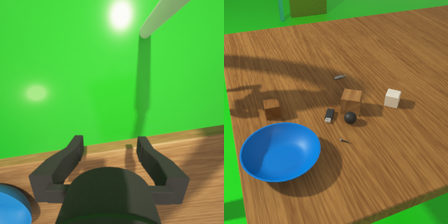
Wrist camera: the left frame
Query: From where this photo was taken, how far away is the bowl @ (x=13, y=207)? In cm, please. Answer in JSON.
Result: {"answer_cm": 25.6}
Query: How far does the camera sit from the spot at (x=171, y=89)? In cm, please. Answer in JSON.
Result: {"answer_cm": 104.2}
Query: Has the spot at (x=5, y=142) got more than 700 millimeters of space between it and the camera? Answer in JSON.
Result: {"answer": true}
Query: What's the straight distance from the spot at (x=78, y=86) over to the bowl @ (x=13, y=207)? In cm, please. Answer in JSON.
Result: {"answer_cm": 89.4}
